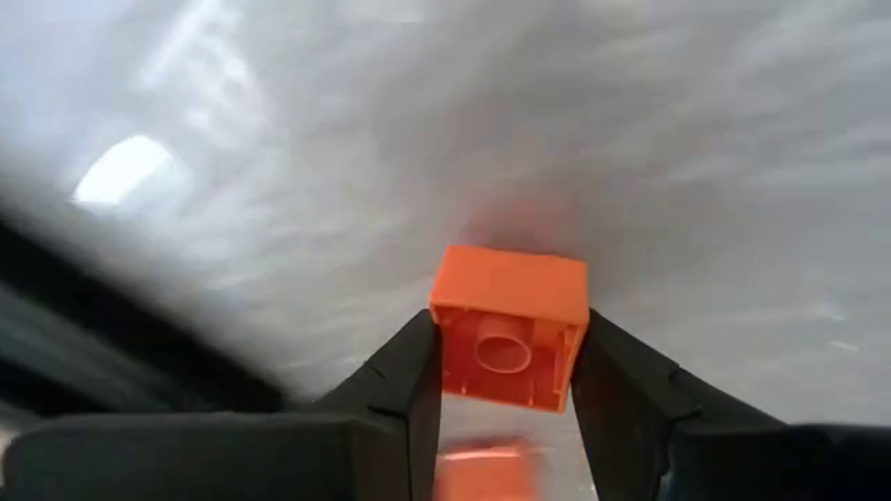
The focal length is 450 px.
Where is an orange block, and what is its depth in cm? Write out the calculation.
Location: (508, 327)
Endpoints: (432, 315), (583, 338)
Span in pixels = √((583 - 432)² + (338 - 315)²) = 153 px
True span ≈ 3.0 cm
Distance = focal length × true span / span in pixels = 450 × 3.0 / 153 = 8.8 cm
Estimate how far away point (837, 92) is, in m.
0.085
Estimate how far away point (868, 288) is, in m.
0.114
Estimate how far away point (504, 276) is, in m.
0.093
